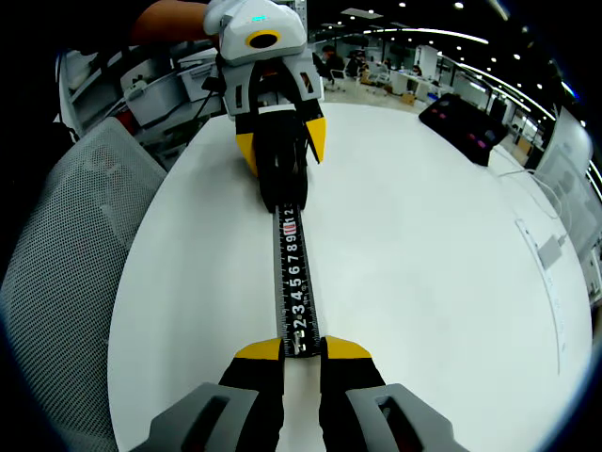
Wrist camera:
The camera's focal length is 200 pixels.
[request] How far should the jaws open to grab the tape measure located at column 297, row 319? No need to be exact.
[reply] 0.03 m
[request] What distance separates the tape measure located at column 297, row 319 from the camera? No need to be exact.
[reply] 0.12 m
